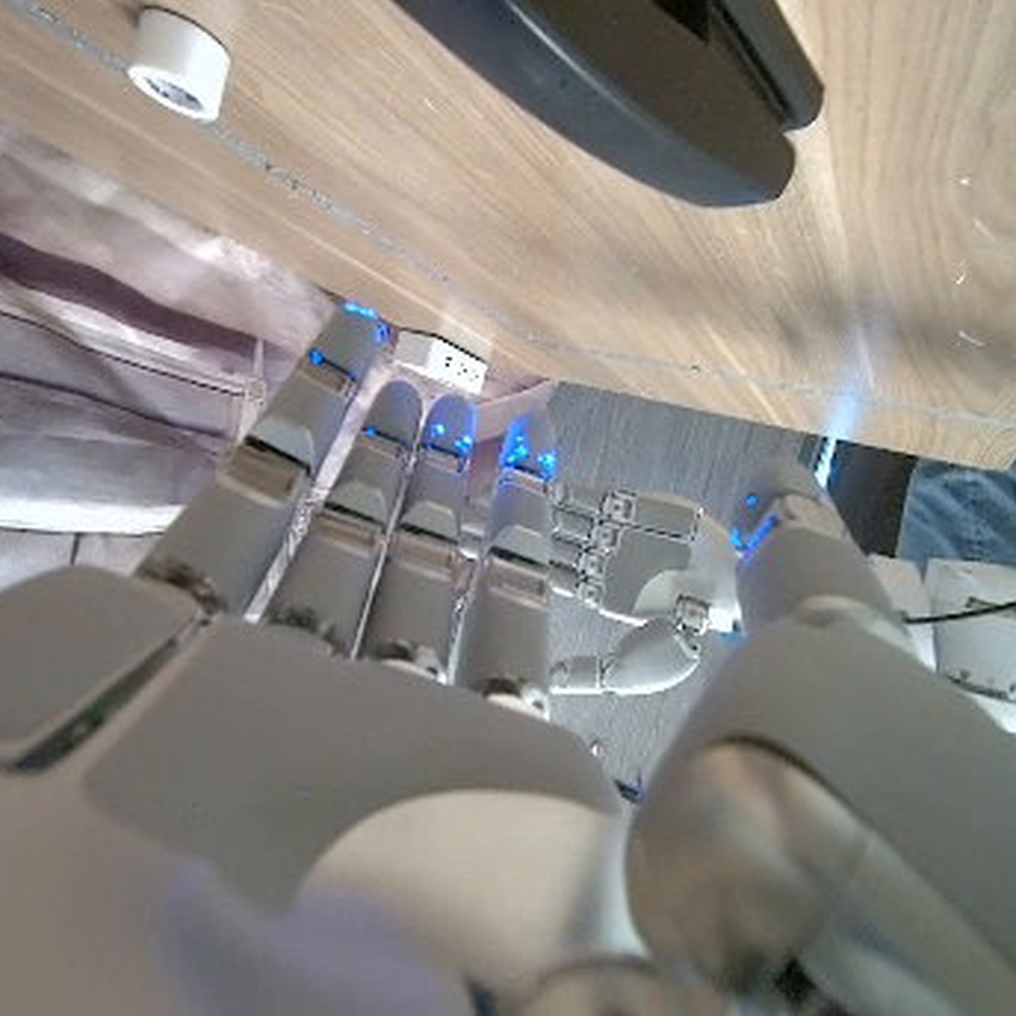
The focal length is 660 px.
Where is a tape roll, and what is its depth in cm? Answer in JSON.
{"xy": [178, 60], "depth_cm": 30.1}
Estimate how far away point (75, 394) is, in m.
0.622
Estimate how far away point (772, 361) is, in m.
0.556
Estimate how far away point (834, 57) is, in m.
0.204
